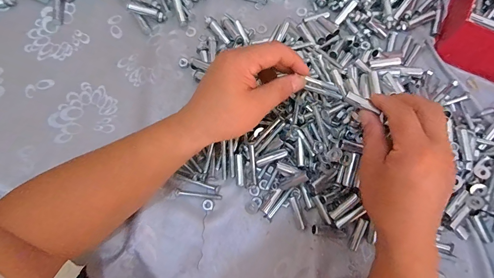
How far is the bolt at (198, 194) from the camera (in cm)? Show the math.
Edges: (175, 192), (222, 197)
Physical size ≈ 5.8 cm
Size in pixels = √((222 − 175)² + (197 − 192)²) = 47 px
Focal length ≈ 310 px
Depth = focal length × physical size ÷ size in pixels = 310 × 5.8 ÷ 47 = 38.3 cm
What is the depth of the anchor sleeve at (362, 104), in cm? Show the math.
Edges: (345, 96), (381, 112)
Physical size ≈ 4.0 cm
Size in pixels = √((381 − 345)² + (112 − 96)²) = 39 px
Depth = focal length × physical size ÷ size in pixels = 310 × 4.0 ÷ 39 = 31.8 cm
